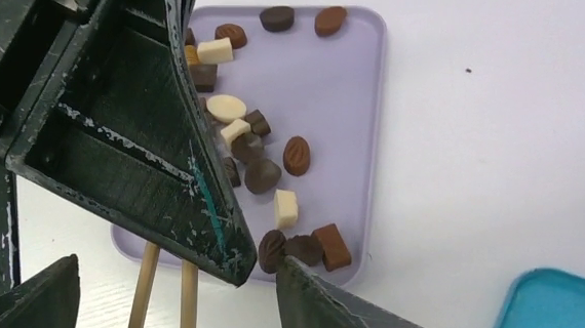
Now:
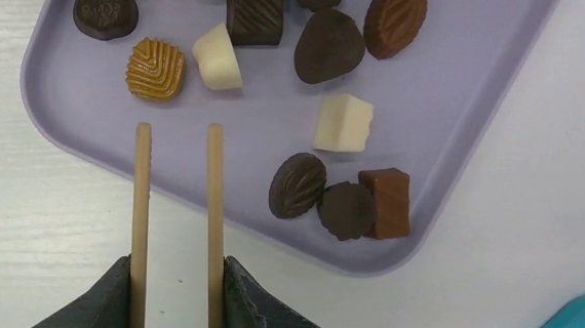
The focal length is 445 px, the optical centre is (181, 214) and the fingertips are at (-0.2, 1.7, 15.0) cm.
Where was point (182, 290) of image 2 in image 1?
out of view
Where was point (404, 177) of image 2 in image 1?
[332, 225]
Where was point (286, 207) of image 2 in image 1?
[266, 259]
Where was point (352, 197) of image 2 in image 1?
[300, 241]
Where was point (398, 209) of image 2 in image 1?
[337, 244]
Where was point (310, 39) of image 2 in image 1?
[250, 174]
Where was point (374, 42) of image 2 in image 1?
[288, 168]
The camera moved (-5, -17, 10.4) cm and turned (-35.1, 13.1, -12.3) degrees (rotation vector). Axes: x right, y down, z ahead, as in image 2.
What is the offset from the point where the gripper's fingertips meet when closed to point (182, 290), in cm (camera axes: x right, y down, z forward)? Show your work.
In image 1: out of view, so can't triangulate
Depth ≈ 24.2 cm
Right of the camera = (x - centre x) · depth / focal length = (182 - 181) · 24.2 / 445 = 0.1 cm
Down from the camera = (y - centre y) · depth / focal length = (290 - 214) · 24.2 / 445 = 4.1 cm
Offset = (right, down, depth) - fingertips = (0.1, 4.1, 24.2) - (-0.2, 1.7, 15.0) = (0.3, 2.4, 9.2) cm
Between the fingers? no
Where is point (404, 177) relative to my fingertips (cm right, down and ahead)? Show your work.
In image 1: (332, 225)
Lens distortion: small
Corrected for the turn = (332, 225) rotated by (35.1, -13.1, 12.3) degrees = (264, -45)
Parallax in y = -45 - 177 = -222 px
Pixels from centre = -45 - 214 = -259 px
Depth = (focal length · move down - pixels from centre · move ahead) / parallax = (445 · (-17) - (-259) · 10.4) / (-222) = (-7565 - (-2693.6)) / (-222) = -4871.4 / (-222) = 21.9 cm
Right of the camera = (x - centre x) · depth / focal length = (404 - 181) · 21.9 / 445 = 11.0 cm
Down from the camera = (y - centre y) · depth / focal length = (177 - 214) · 21.9 / 445 = -1.8 cm
Offset = (right, down, depth) - fingertips = (11.0, -1.8, 21.9) - (-0.2, 1.7, 15.0) = (11.2, -3.5, 6.9) cm
Between the fingers? no
